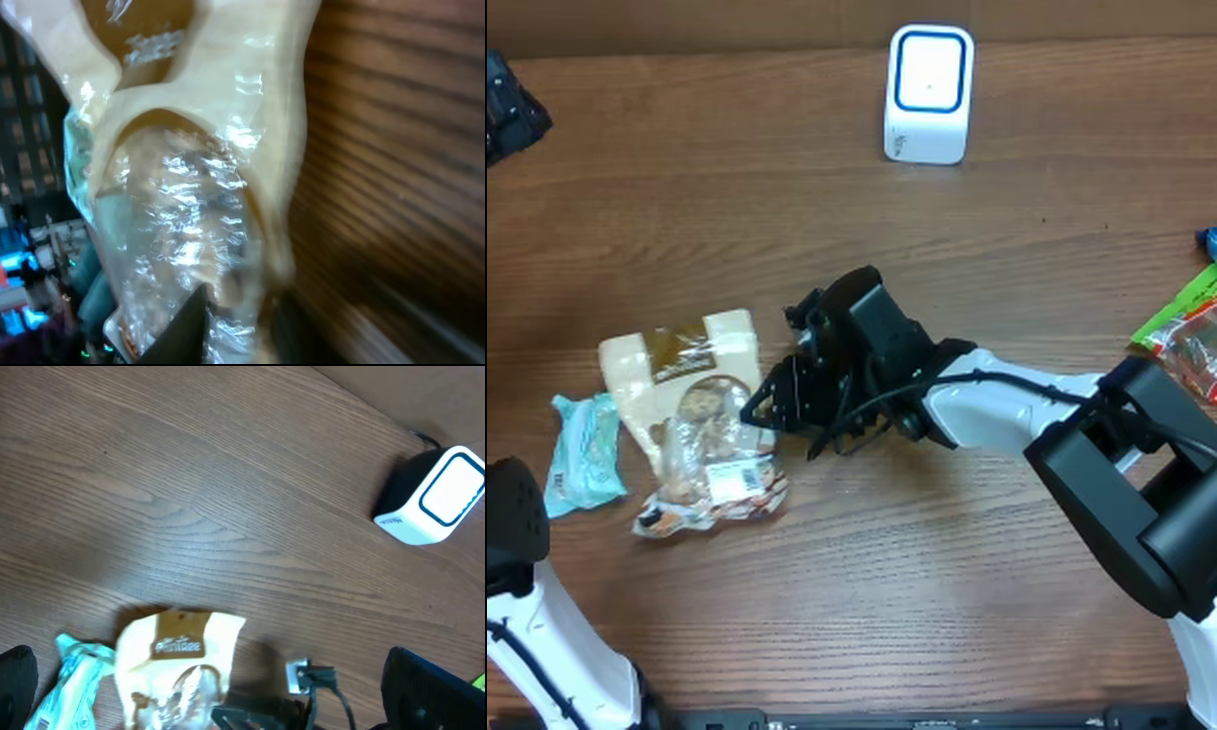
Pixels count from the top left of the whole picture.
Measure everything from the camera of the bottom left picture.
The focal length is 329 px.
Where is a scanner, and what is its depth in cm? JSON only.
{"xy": [435, 492], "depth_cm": 42.7}
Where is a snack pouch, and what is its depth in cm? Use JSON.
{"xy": [178, 649], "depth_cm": 39.0}
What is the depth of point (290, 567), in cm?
45.7
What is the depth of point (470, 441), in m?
0.471
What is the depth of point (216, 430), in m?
0.418
